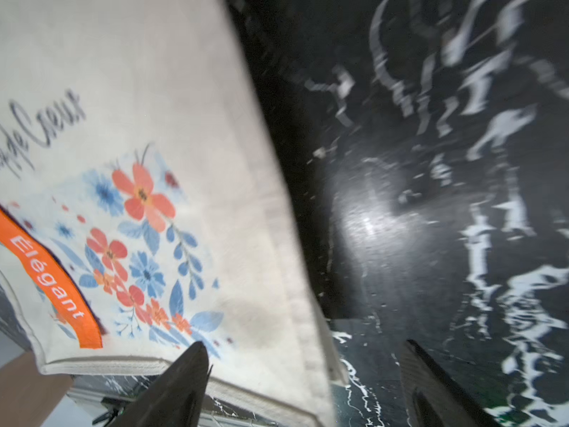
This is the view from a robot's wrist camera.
How should I move — left/right, up/down — so the gripper aims at the cloth @ x=123, y=156?
A. left 0.10 m, down 0.06 m
B. right 0.10 m, up 0.06 m
C. left 0.10 m, up 0.06 m
D. right 0.10 m, down 0.06 m
Answer:
C.
What is the distance that the fingertips are from the orange strap @ x=45, y=272?
A. 0.15 m
B. 0.08 m
C. 0.49 m
D. 0.27 m
Answer:
D.
gripper pushed 0.05 m where it points... still short of the cloth @ x=123, y=156?
A. Yes
B. No
Answer:
A.
